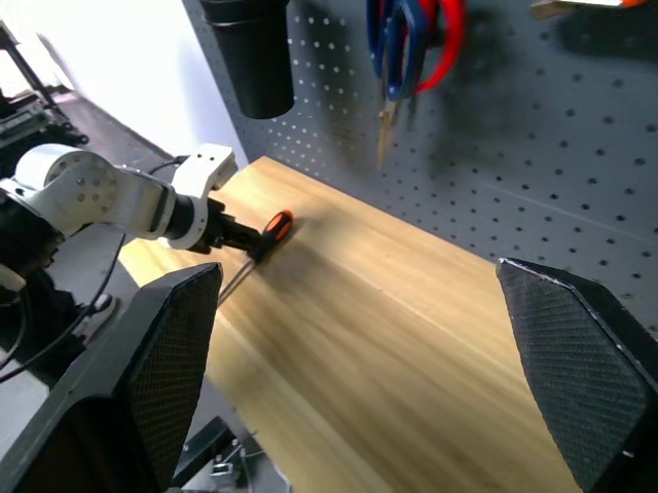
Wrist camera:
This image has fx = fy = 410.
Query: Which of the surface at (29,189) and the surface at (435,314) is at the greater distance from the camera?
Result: the surface at (435,314)
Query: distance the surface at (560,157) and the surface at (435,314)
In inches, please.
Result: approx. 7.0 inches
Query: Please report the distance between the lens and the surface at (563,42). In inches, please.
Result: approx. 10.4 inches
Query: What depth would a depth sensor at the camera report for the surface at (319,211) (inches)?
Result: approx. 22.0 inches
